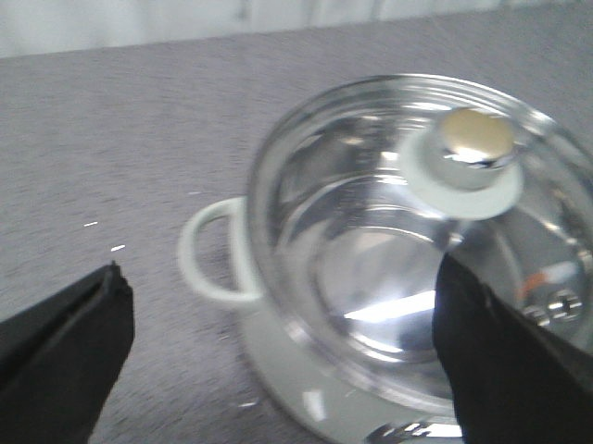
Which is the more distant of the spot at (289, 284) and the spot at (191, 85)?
The spot at (191, 85)

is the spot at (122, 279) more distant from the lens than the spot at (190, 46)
No

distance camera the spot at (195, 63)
Around 581mm

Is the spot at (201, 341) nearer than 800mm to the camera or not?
Yes

